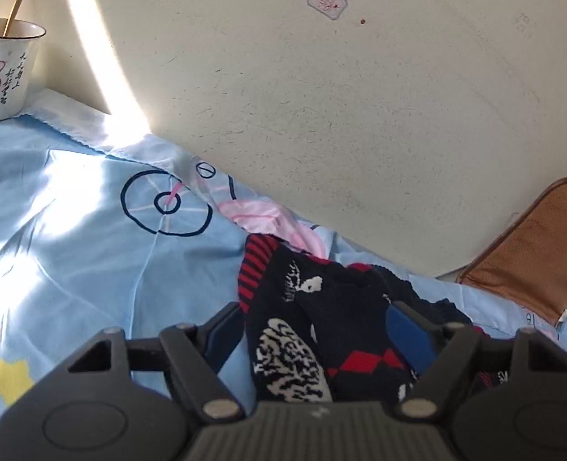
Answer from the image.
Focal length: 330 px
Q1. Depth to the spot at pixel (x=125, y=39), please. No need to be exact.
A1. 27 centimeters.

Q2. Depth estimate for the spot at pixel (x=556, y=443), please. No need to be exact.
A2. 4 centimeters.

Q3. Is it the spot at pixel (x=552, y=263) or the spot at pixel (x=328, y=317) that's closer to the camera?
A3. The spot at pixel (x=328, y=317).

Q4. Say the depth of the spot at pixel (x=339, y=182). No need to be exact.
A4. 37 centimeters.

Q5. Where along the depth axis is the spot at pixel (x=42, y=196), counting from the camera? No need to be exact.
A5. 19 centimeters.

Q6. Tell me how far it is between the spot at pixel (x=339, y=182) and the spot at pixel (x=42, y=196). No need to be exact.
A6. 29 centimeters.

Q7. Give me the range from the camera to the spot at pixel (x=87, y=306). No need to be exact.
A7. 16 centimeters.

